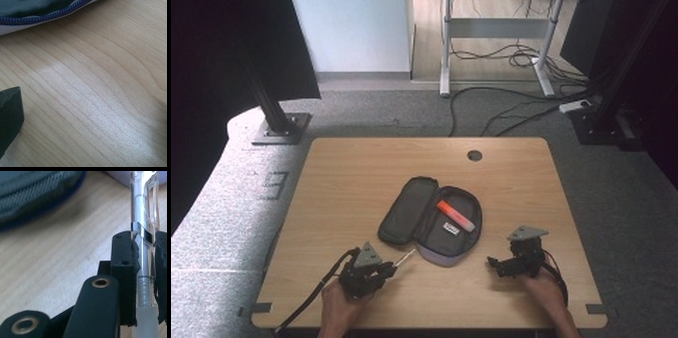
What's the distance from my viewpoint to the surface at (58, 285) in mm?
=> 153
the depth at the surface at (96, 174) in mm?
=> 193
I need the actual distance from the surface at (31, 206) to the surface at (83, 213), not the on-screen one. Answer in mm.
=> 39
